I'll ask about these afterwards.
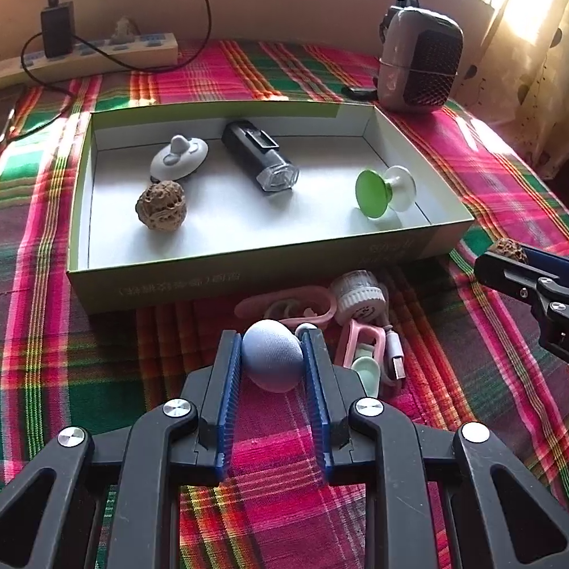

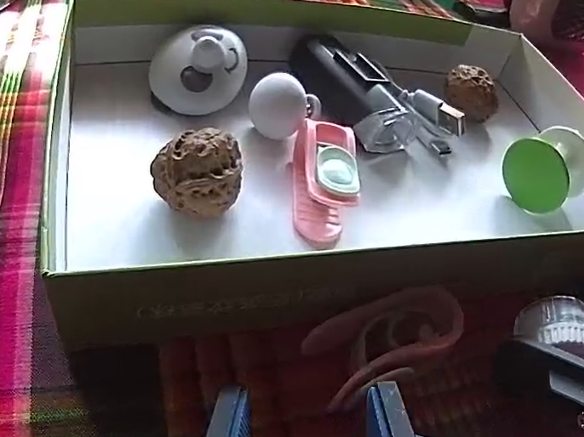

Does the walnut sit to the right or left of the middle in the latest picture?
Left.

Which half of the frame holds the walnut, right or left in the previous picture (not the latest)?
Left.

